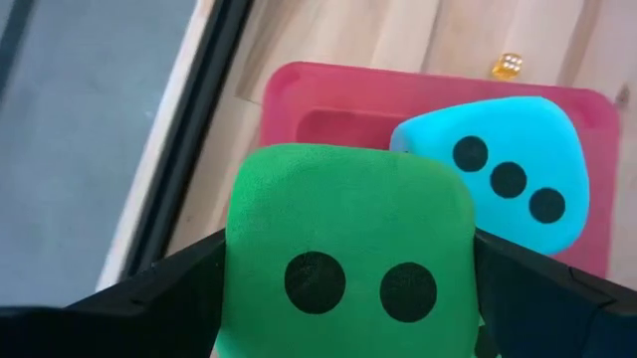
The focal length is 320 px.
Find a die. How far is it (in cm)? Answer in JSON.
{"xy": [505, 139], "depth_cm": 15.2}
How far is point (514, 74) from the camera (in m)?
0.227
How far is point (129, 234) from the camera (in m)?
0.228
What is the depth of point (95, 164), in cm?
108.2
